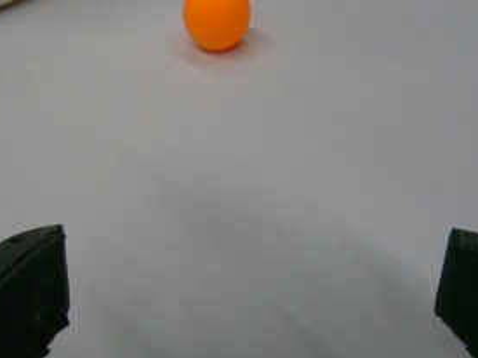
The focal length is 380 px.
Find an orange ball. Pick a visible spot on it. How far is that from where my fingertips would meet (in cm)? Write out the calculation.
Where the fingertips would meet: at (243, 230), depth ≈ 11.2 cm
Orange ball: at (214, 18), depth ≈ 21.1 cm
Ahead = object depth − fingertip depth = 21.1 − 11.2 = 9.9 cm
Right of the fingertips ≈ -0.8 cm
Down from the fingertips ≈ -11.3 cm
Distance = √(ahead² + right² + down²) = √(9.9² + (-0.8)² + (-11.3)²) = 15.0 cm
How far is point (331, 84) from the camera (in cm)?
20.8
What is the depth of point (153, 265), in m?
0.145
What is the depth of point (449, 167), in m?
0.167
